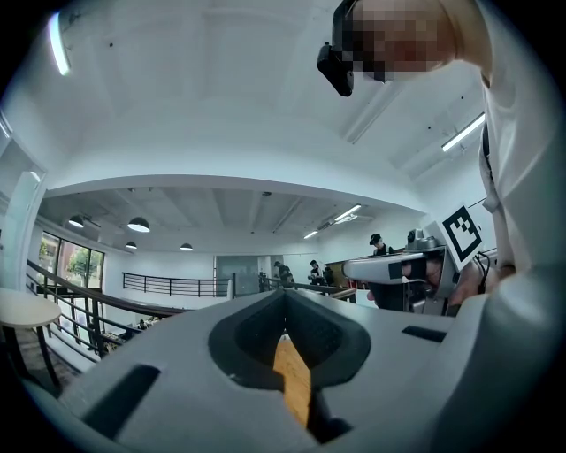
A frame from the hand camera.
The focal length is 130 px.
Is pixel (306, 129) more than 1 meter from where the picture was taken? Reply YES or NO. YES
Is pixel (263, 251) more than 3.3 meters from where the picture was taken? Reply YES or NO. YES
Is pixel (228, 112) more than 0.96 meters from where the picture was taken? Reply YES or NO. YES
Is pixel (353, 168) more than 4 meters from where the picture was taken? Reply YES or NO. NO
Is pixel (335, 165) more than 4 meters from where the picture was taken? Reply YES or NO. NO
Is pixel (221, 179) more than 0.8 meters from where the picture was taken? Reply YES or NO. YES
